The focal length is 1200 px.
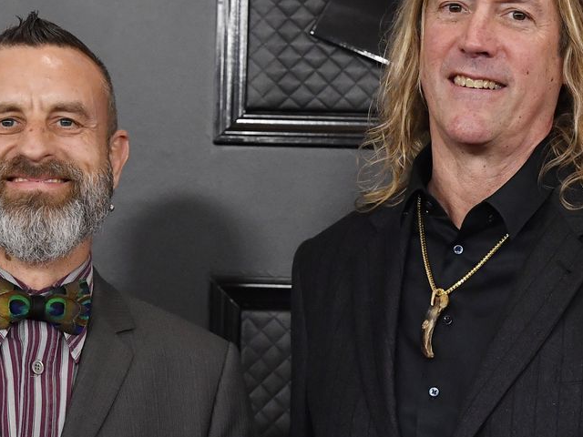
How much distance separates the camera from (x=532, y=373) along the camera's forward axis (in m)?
1.58

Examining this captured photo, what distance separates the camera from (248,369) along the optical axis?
233cm

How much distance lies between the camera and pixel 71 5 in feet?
7.51

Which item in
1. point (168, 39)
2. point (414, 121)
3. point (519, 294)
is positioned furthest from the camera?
point (168, 39)

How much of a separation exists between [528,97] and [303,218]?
723 mm

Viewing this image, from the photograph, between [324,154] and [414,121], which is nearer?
[414,121]

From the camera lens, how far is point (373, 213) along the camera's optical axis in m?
1.89

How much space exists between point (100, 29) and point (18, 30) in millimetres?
526

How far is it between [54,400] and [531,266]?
68 cm

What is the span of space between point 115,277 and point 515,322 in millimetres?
965

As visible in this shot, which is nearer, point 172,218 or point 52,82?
point 52,82

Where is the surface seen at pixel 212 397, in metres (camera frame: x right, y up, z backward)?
(-0.12, -0.26, -1.77)

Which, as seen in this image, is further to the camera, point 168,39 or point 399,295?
point 168,39

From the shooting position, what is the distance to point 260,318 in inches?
91.4

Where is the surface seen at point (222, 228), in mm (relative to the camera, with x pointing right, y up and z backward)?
(-133, -18, -2309)

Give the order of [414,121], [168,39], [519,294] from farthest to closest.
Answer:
1. [168,39]
2. [414,121]
3. [519,294]

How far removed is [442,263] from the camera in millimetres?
1739

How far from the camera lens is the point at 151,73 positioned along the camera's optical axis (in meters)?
2.29

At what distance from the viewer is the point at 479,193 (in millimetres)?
1719

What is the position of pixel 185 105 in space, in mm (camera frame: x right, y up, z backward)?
(-204, 218, -2292)

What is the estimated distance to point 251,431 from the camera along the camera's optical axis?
6.00 ft

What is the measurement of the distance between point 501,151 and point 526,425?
39 cm

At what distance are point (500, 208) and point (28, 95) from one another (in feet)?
2.25
